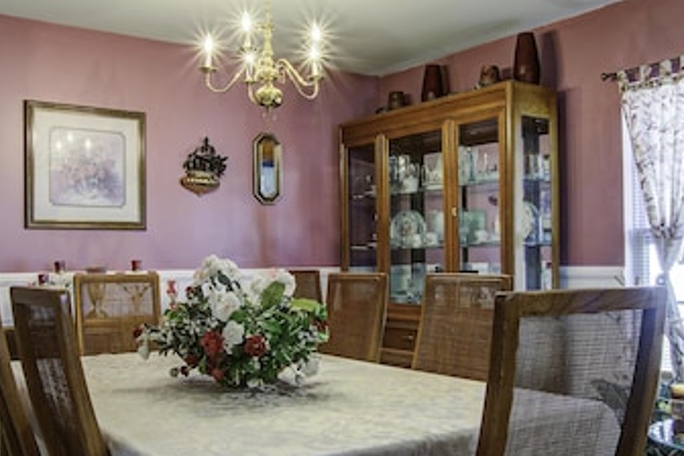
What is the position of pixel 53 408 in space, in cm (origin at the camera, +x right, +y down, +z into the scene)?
(-65, 41, 168)

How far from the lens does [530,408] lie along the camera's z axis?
1147mm

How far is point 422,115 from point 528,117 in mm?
697

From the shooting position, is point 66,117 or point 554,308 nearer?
point 554,308

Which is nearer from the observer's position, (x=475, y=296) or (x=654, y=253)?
(x=475, y=296)

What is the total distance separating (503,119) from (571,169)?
473 millimetres

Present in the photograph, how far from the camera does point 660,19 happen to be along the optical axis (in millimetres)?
3807

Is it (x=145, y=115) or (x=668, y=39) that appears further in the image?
(x=145, y=115)

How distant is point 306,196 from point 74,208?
158cm

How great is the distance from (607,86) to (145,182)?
2571 mm

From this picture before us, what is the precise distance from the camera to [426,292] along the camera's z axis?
2825mm

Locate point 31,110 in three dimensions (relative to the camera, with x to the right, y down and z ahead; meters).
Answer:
(-1.66, -0.62, 4.06)

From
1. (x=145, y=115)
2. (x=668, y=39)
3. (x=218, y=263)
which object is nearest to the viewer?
(x=218, y=263)

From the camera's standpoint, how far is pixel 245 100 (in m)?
4.86

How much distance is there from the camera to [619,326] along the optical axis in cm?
125

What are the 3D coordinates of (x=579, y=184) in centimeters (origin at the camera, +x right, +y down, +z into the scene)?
(125, -23, 414)

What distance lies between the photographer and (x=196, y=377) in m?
2.39

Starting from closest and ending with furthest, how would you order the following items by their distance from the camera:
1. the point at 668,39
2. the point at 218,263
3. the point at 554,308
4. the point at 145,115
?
the point at 554,308, the point at 218,263, the point at 668,39, the point at 145,115

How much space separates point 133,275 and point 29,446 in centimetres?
158

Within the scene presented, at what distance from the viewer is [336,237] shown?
5304 millimetres

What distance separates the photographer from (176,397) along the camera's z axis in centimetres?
204

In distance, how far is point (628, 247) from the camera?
390cm

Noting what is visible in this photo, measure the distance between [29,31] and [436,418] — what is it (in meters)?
3.35
